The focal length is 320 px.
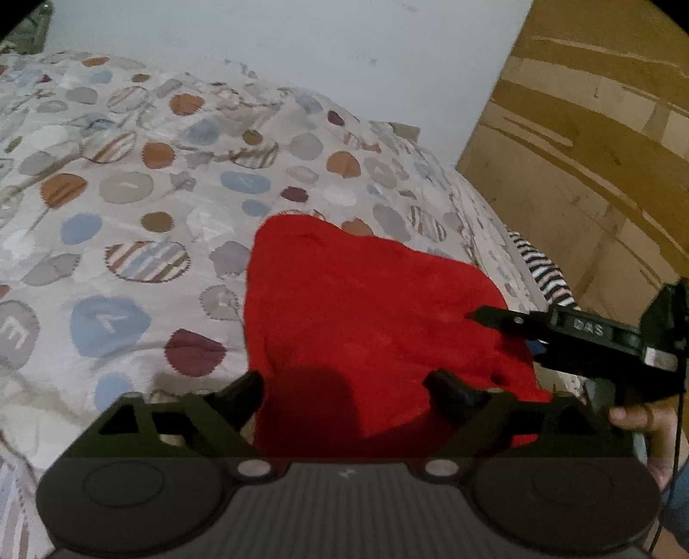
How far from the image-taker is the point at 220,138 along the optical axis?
42.3 centimetres

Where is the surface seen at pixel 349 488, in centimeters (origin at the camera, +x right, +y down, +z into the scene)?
(0.0, 3.6, 5.2)

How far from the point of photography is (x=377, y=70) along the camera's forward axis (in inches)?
44.44

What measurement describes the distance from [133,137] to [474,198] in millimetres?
690

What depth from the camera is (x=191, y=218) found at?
1.021 ft

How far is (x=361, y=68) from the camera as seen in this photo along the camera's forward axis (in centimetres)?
111.5

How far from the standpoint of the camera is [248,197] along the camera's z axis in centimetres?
37.2

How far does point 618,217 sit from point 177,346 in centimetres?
107.7

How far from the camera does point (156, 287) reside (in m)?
0.224

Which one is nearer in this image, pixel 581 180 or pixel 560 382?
pixel 560 382

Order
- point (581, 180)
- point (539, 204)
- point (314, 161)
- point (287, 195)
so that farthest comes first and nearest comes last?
point (539, 204), point (581, 180), point (314, 161), point (287, 195)

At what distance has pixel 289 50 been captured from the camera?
3.323ft

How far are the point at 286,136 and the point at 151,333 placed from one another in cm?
41.4

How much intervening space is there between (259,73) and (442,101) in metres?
0.842

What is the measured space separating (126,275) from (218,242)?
0.108 metres

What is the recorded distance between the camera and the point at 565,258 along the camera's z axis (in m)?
0.868

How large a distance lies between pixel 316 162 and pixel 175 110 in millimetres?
253

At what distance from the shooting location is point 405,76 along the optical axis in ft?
3.804

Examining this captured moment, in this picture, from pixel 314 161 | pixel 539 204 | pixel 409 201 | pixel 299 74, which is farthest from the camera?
pixel 299 74

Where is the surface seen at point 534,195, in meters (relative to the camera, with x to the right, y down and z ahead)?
(0.697, -0.389, 1.008)

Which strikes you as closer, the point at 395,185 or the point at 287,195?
the point at 287,195

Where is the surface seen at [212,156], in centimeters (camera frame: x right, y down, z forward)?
(-19.8, -20.6, 40.1)

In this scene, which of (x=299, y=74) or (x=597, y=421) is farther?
(x=299, y=74)
